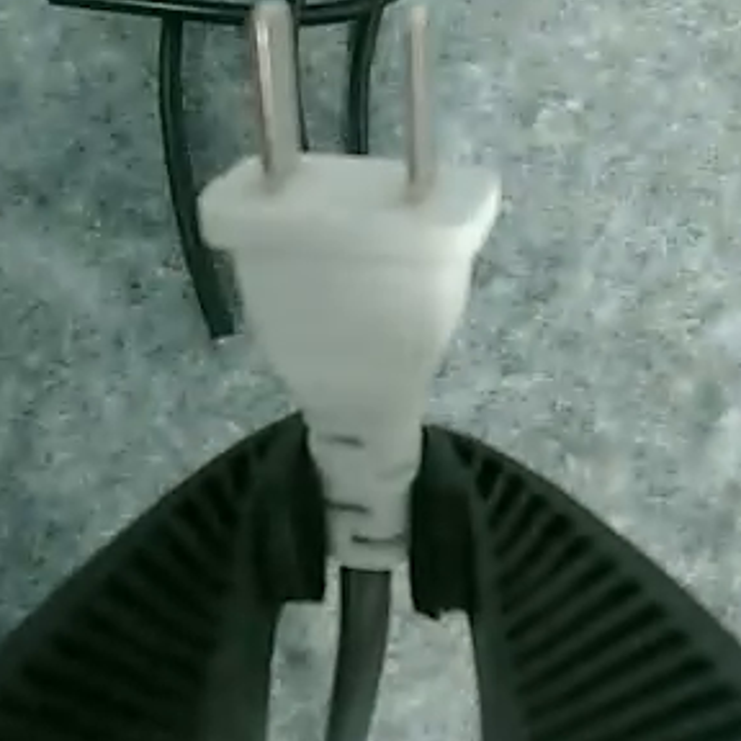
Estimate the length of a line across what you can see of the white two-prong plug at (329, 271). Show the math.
Physical span ≈ 2.2 cm
Opposite edges: (201, 237), (465, 308)
Span in pixels = √((465 - 201)² + (308 - 237)²) = 273 px
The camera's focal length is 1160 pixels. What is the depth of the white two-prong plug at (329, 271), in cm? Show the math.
Distance = focal length · physical span / span in pixels = 1160 · 2.2 / 273 = 9.3 cm
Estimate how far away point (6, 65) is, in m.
0.206
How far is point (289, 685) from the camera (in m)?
0.187
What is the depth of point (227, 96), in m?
0.211
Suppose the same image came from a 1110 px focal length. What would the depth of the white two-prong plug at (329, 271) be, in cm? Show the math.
Distance = focal length · physical span / span in pixels = 1110 · 2.2 / 273 = 8.9 cm
